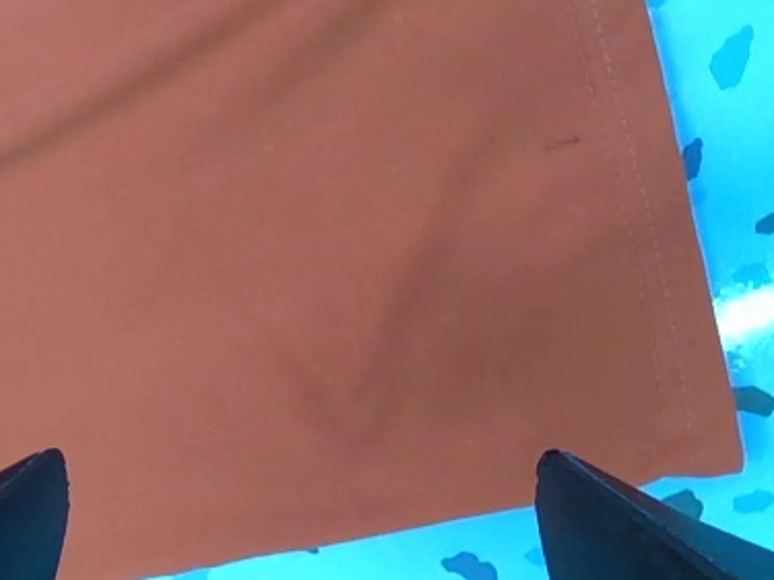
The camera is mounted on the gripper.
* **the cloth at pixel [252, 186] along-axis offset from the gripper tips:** 12.8cm
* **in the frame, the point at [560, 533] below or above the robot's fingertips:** Below
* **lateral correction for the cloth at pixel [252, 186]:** Left
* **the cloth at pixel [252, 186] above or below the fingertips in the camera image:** Above
